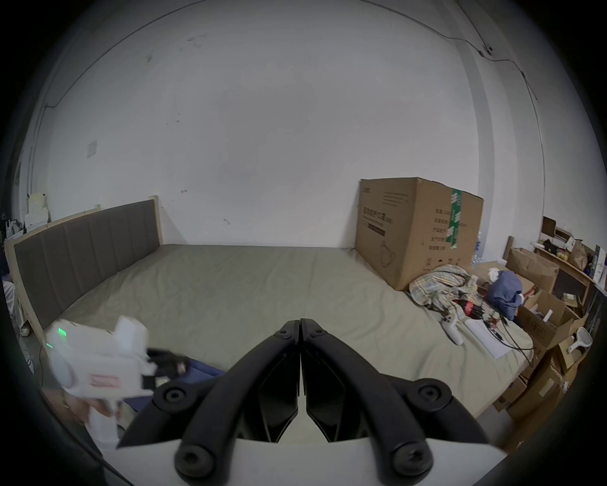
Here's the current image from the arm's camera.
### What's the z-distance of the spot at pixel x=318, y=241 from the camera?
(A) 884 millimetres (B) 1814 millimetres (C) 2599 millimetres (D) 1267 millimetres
D

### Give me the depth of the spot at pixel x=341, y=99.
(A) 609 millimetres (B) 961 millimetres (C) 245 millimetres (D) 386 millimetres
B

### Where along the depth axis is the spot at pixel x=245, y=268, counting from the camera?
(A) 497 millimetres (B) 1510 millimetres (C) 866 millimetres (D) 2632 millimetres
C

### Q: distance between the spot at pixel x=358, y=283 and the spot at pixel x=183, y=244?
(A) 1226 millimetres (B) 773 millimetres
A

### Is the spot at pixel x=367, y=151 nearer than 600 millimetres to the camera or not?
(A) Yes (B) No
B

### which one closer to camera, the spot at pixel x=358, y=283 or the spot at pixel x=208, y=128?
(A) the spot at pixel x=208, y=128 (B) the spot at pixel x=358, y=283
B

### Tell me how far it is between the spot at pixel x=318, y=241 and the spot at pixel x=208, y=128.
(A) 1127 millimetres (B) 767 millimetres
A

